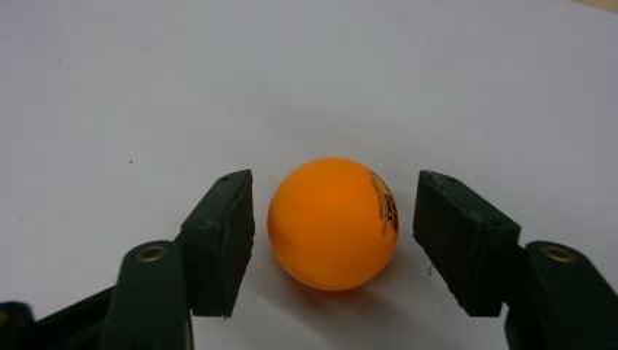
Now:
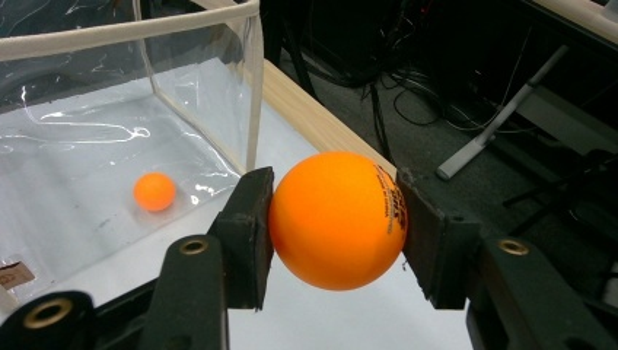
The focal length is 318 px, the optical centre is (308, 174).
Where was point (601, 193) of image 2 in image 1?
out of view
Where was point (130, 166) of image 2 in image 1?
out of view
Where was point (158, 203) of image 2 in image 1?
out of view
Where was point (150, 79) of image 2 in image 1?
out of view
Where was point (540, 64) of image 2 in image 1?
out of view
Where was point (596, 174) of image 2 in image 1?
out of view
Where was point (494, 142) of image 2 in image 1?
out of view
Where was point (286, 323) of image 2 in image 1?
[112, 113]
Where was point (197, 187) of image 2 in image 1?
out of view
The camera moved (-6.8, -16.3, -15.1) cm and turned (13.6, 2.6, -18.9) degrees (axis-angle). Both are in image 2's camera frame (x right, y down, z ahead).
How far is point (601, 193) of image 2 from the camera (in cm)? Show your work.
Same point in image 1: out of view, so can't triangulate
Estimated depth ~ 85.5 cm
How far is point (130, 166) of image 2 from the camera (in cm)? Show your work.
Same point in image 1: out of view, so can't triangulate
Estimated depth ~ 36.6 cm
